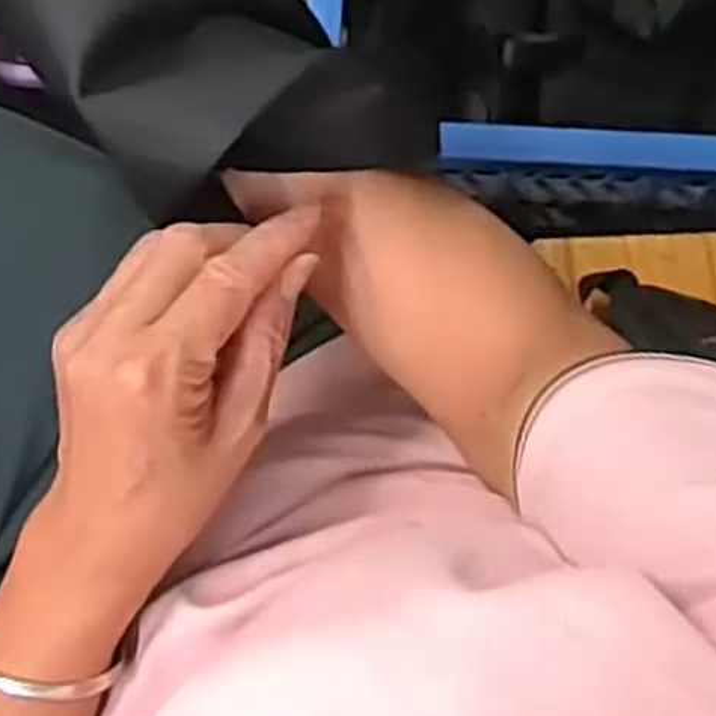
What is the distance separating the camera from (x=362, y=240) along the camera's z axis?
0.402 m

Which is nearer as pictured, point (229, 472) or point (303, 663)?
point (303, 663)

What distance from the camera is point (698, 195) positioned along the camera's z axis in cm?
91.0

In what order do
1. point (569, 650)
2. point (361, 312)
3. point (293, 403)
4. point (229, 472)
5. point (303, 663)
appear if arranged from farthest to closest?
point (293, 403), point (361, 312), point (229, 472), point (303, 663), point (569, 650)

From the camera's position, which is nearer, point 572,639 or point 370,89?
point 572,639

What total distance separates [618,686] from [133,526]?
0.181 m

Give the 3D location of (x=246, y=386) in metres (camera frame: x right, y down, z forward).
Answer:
(-0.038, 0.010, 0.361)

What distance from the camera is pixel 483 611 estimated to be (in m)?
0.262

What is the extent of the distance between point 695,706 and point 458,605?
6.5 centimetres

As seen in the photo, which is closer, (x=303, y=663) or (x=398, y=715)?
(x=398, y=715)

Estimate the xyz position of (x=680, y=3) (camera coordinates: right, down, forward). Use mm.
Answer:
(273, -301, 897)

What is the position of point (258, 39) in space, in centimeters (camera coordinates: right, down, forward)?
(-3.4, -10.8, 35.4)

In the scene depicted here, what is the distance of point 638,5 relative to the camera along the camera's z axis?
2.981 ft

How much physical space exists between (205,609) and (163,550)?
0.092 feet

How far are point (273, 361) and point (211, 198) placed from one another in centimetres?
7.5

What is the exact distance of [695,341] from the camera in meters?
0.731

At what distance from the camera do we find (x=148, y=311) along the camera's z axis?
34.1 centimetres

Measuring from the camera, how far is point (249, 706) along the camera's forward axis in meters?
0.326

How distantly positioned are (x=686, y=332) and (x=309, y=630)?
1.590 feet

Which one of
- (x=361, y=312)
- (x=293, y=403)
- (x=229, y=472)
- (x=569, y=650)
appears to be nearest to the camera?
(x=569, y=650)

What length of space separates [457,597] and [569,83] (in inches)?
30.01

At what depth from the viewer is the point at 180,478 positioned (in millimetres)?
352

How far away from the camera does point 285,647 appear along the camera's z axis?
1.074ft
